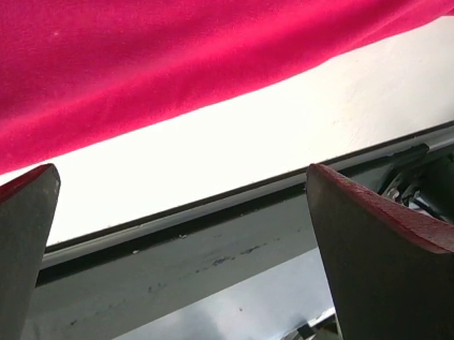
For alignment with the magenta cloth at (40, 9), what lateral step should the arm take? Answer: Left: 4.7cm
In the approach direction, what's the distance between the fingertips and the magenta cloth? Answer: 3.7cm
